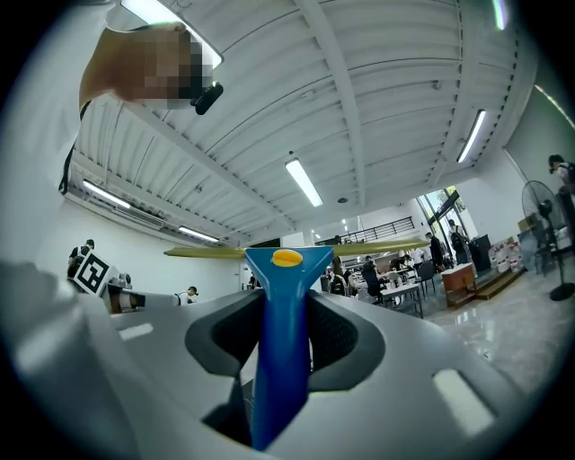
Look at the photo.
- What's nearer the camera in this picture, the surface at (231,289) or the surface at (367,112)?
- The surface at (367,112)
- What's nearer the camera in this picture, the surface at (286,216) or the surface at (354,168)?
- The surface at (354,168)
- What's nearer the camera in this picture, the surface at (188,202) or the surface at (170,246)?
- The surface at (188,202)
